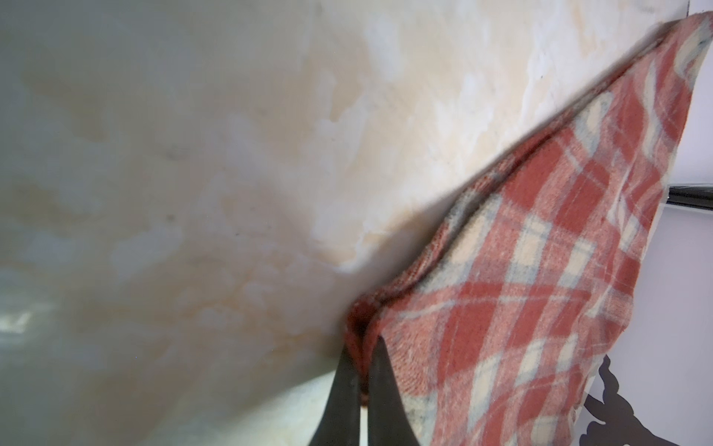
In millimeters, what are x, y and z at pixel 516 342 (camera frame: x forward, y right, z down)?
(186, 118, 89)

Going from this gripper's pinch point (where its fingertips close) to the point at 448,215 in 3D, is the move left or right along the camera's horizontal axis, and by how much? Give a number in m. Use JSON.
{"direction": "right", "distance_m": 0.039}

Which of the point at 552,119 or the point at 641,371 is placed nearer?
the point at 552,119

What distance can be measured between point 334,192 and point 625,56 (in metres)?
0.271

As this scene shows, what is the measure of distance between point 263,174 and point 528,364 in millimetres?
262

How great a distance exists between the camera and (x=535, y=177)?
142 millimetres

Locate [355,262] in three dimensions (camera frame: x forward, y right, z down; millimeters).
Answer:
(87, -1, 15)

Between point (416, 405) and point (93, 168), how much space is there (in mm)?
141

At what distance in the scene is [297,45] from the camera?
0.201 ft

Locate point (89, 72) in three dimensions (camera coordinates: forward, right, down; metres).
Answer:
(0.044, -0.047, -0.023)

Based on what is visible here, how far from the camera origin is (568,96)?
0.501 ft

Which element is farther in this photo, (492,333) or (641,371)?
(641,371)

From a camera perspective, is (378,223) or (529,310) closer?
(378,223)

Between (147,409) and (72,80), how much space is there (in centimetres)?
6.8

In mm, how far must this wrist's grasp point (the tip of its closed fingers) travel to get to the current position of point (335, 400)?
31

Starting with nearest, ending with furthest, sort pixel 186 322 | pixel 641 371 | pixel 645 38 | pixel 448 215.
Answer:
pixel 186 322 < pixel 448 215 < pixel 645 38 < pixel 641 371

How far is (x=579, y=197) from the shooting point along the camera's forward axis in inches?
7.27

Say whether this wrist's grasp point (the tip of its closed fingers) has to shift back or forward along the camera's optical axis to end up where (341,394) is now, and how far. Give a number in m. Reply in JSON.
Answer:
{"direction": "back", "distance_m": 0.028}

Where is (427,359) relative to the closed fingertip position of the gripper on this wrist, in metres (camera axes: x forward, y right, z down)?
(0.023, 0.033, 0.014)

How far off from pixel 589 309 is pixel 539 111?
24.9cm

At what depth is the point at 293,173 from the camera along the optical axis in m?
0.068

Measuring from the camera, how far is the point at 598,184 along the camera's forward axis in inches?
7.83

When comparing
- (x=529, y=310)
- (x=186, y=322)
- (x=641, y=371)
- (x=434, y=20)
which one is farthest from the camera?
(x=641, y=371)

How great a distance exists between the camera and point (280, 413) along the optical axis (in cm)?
8.3

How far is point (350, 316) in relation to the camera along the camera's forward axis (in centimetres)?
9.0

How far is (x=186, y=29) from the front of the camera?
0.049m

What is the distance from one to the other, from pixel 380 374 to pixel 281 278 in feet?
0.130
